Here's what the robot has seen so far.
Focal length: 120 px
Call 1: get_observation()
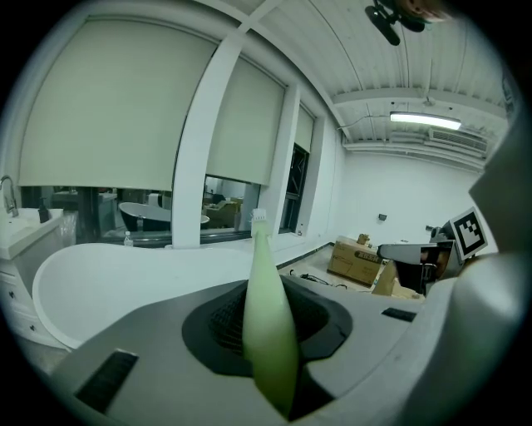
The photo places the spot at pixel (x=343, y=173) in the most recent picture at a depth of 2.81 meters.
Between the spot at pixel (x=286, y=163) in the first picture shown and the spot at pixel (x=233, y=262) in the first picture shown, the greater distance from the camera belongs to the spot at pixel (x=286, y=163) in the first picture shown.
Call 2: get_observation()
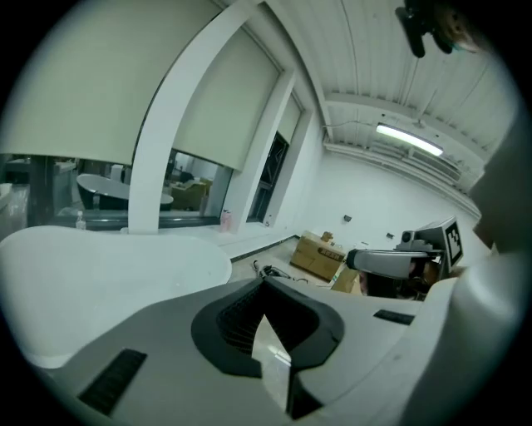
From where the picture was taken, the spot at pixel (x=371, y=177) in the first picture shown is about 2.44 meters away.
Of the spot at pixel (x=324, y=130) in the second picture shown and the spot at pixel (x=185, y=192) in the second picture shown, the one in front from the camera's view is the spot at pixel (x=185, y=192) in the second picture shown.
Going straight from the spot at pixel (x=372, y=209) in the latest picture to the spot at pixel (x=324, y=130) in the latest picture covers 2.21 meters.
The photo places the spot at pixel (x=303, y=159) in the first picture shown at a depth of 2.04 meters.
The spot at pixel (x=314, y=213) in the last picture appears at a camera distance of 3.20 meters.
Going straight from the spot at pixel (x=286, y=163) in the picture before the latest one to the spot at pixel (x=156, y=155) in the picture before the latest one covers 1.24 meters.
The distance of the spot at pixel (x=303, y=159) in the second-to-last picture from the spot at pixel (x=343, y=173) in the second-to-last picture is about 1.53 meters.
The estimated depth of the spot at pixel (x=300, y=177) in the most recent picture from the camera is 2.28 meters.
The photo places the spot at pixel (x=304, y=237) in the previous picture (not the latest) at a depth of 2.06 meters.
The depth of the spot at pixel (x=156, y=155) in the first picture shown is 0.69 meters.
